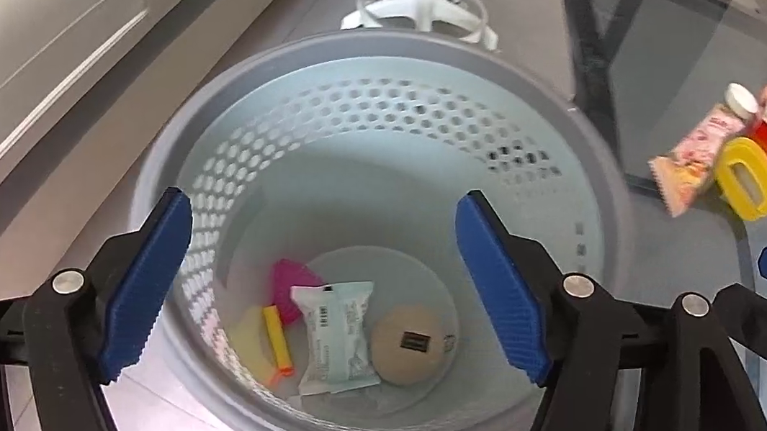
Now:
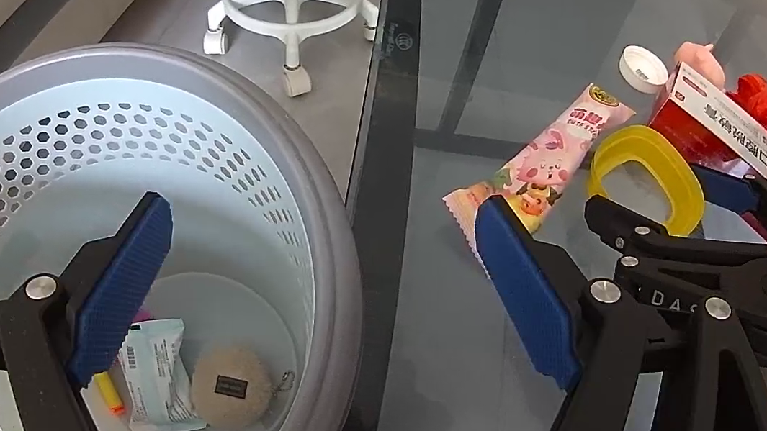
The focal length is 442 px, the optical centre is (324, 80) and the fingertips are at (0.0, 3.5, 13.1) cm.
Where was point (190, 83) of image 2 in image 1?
[477, 67]
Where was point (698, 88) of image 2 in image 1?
out of view
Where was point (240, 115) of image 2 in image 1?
[529, 97]
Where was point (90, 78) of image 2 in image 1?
[375, 55]
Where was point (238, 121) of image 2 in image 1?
[524, 101]
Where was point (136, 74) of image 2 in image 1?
[422, 55]
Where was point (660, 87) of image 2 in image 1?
[753, 114]
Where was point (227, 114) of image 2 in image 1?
[513, 95]
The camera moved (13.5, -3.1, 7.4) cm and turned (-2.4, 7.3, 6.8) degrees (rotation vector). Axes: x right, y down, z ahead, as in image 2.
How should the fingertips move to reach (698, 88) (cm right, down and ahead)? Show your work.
Same point in image 1: out of view, so can't triangulate
Depth ~ 20.4 cm
Right of the camera ~ 23.6 cm
Down from the camera ~ 0.5 cm
Offset = (right, down, depth) - fingertips = (23.6, 0.5, 20.4) - (0.0, 3.5, 13.1) = (23.6, -3.0, 7.3) cm
Between the fingers? no
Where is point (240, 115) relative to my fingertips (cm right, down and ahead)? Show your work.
Same point in image 1: (529, 97)
Lens distortion: too large to triangulate
Depth ~ 20.0 cm
Right of the camera = (x - centre x) * depth / focal length = (240 - 324) * 20.0 / 442 = -3.8 cm
Down from the camera = (y - centre y) * depth / focal length = (115 - 80) * 20.0 / 442 = 1.6 cm
Offset = (right, down, depth) - fingertips = (-3.8, 1.6, 20.0) - (0.0, 3.5, 13.1) = (-3.8, -1.9, 6.9) cm
Between the fingers? no
